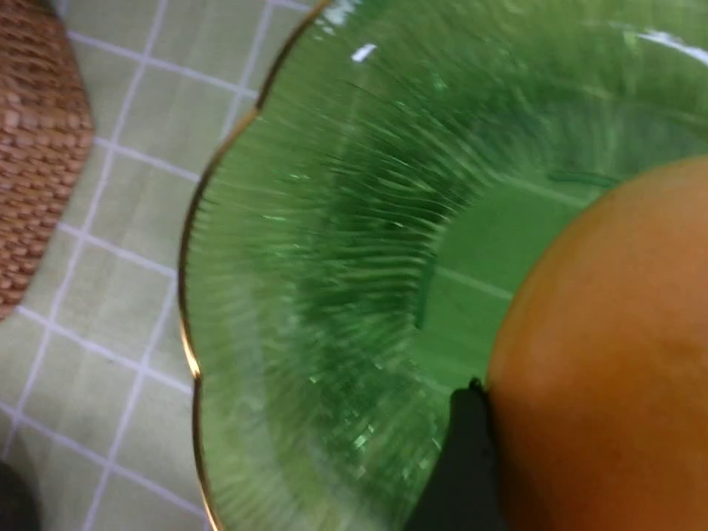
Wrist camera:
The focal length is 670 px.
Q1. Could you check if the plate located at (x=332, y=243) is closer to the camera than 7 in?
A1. No.

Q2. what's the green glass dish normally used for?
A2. It's normally used for holding or serving food.

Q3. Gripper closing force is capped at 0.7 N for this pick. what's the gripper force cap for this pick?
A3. 0.7 N

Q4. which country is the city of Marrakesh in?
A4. Marrakesh is in Morocco.

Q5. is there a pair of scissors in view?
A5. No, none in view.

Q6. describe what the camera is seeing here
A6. A rounded orange object sits over a green glass dish with a gold rim, on a pale checked cloth with a brown woven item at the left edge.

